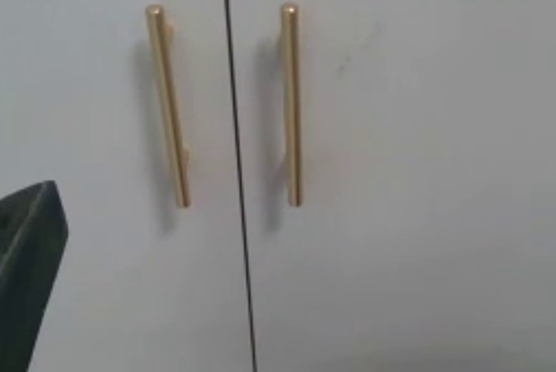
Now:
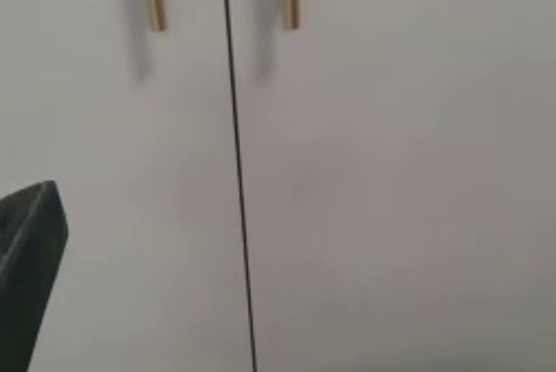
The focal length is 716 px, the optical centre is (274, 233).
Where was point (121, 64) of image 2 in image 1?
[148, 220]
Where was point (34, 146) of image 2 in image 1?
[70, 281]
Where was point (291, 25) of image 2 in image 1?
[295, 202]
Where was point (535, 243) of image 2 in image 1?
[509, 353]
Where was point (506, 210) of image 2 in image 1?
[483, 328]
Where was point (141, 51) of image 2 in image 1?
[166, 212]
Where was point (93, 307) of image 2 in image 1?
out of view
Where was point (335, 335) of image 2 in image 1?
out of view
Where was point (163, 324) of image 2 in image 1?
out of view
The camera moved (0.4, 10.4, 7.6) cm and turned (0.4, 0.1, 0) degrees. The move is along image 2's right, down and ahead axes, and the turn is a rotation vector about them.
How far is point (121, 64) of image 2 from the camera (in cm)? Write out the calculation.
Match in image 1: (148, 220)
Lens distortion: small
With the camera's turn undone = (148, 220) rotated by (-0.4, -0.1, 0) degrees = (147, 225)
Shift in y = 225 - 64 = 161 px
Pixels from centre = 225 - 233 = -8 px
Depth = (focal length · move down - pixels from centre · move ahead) / shift = (716 · 10.4 - (-8) · 7.6) / 161 = (7446.4 - (-60.8)) / 161 = 7507.2 / 161 = 46.6 cm
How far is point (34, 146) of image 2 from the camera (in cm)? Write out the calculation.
Match in image 1: (70, 281)
Lens distortion: small
With the camera's turn undone = (70, 281) rotated by (-0.4, -0.1, 0) degrees = (69, 286)
Shift in y = 286 - 146 = 140 px
Pixels from centre = 286 - 233 = 53 px
Depth = (focal length · move down - pixels from centre · move ahead) / shift = (716 · 10.4 - 53 · 7.6) / 140 = (7446.4 - 402.8) / 140 = 7043.6 / 140 = 50.3 cm
